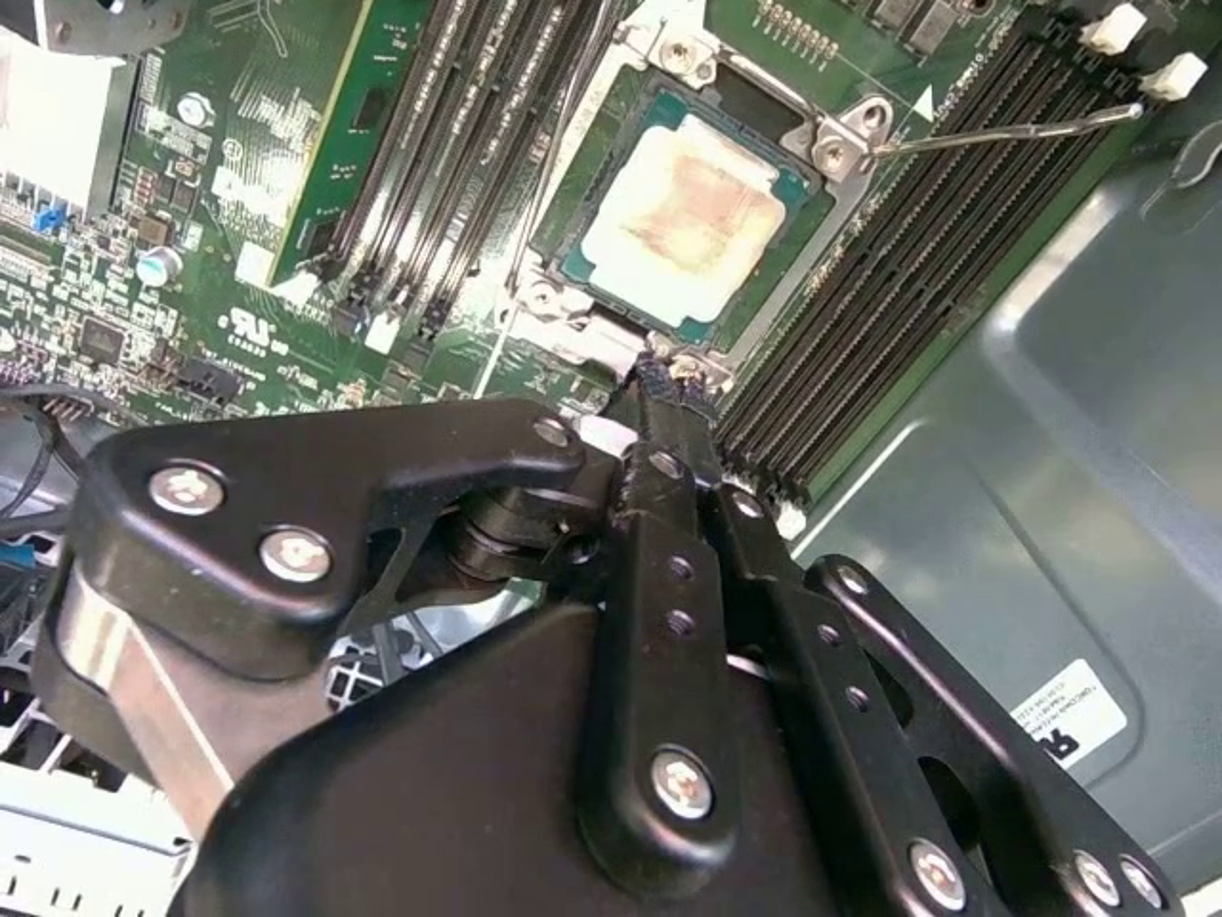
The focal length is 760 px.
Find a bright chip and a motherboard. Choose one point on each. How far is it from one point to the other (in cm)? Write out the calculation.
Bright chip: pixel (690, 218), depth ≈ 19.5 cm
Motherboard: pixel (308, 205), depth ≈ 17.2 cm
Offset across the image ≈ 9.0 cm
Depth offset = 19.5 - 17.2 = 2.3 cm
Distance = √(offset across the image² + depth offset²) = √(9.0² + 2.3²) = 9.3 cm
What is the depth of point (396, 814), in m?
0.06
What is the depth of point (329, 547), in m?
0.07
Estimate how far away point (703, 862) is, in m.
0.06
